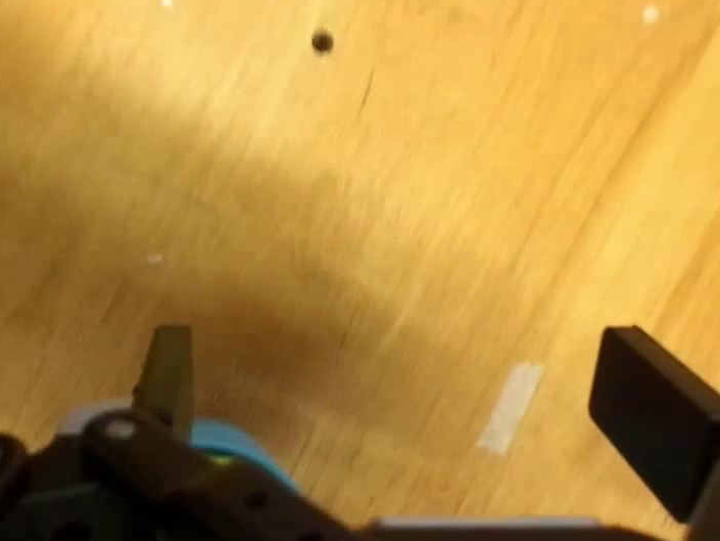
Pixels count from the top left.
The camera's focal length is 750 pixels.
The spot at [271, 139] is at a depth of 30 centimeters.
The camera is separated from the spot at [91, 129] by 29 centimeters.
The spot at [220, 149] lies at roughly 30 centimeters from the camera.
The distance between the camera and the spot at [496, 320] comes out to 32 centimeters.
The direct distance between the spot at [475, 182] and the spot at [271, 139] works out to 9 centimeters.
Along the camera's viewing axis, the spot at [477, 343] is 32 centimeters out.
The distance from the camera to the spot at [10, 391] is 29 centimeters.
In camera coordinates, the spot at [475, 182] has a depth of 32 centimeters.
